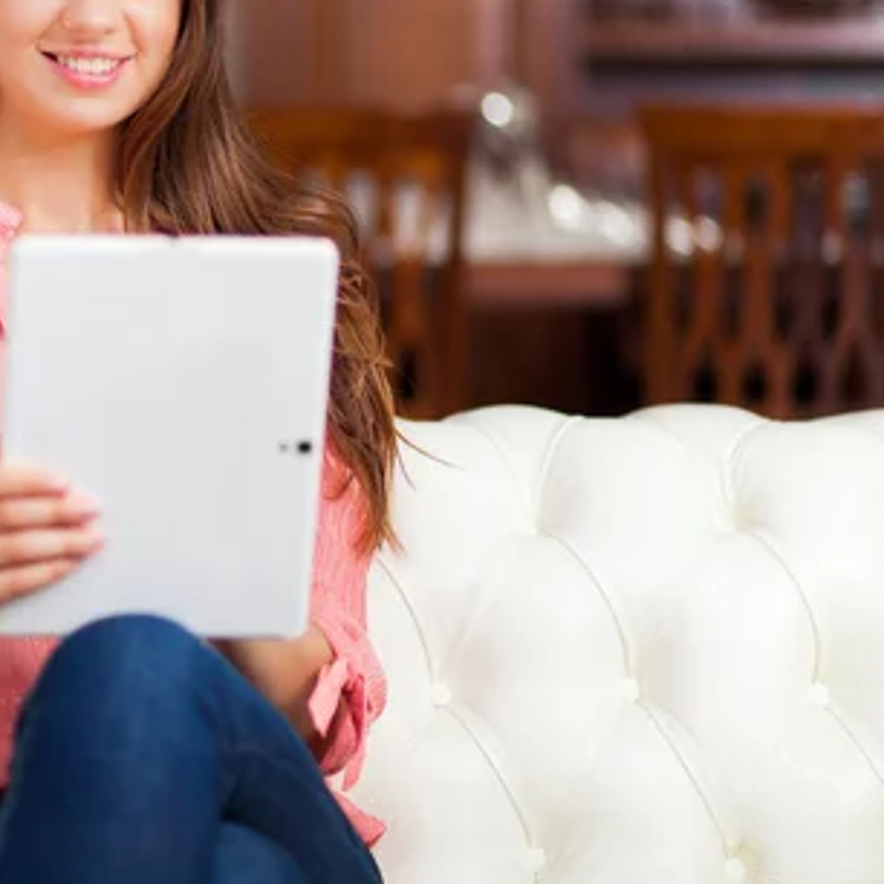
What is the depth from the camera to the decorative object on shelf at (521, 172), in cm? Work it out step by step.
Opposite edges: (466, 212), (645, 212)
Physical size across the line of sight ≈ 26.8 cm
Size in pixels = 645 - 466 = 179 px
Focal length ≈ 2650 px
Depth = focal length * physical size / size in pixels = 2650 * 26.8 / 179 = 396.8 cm
